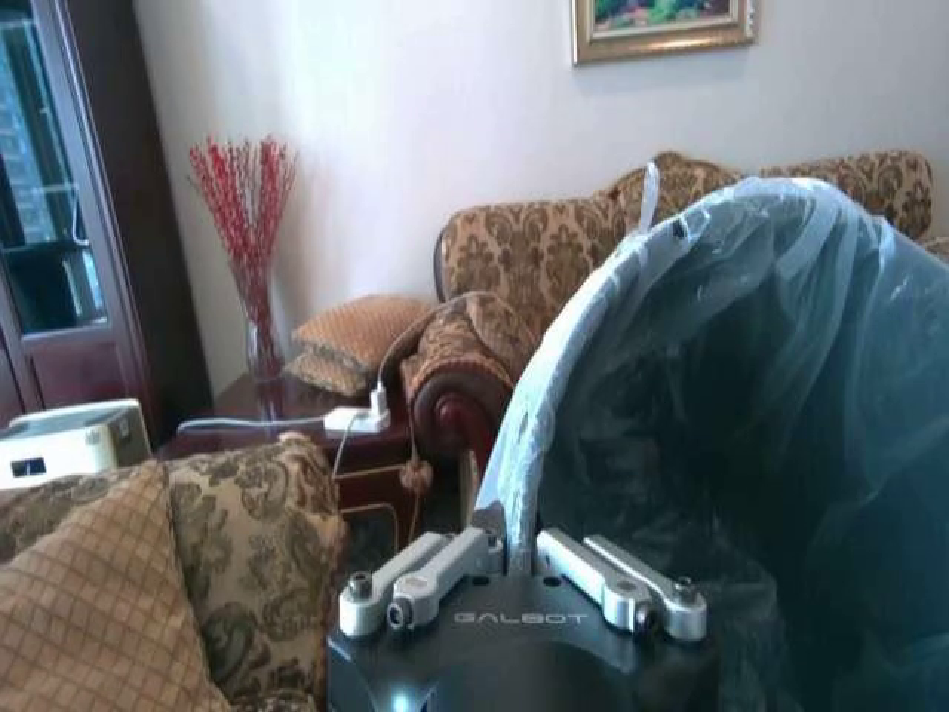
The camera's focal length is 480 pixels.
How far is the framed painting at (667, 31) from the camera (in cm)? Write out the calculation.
Real size ≈ 78.8 cm
Edge pixels: (574, 31), (754, 31)
Size in the image = 754 − 574 = 180 px
Distance = focal length × real size / size in the image = 480 × 78.8 / 180 = 210.1 cm
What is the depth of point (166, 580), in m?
0.77
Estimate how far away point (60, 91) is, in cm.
157.1
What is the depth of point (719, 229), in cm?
21.2
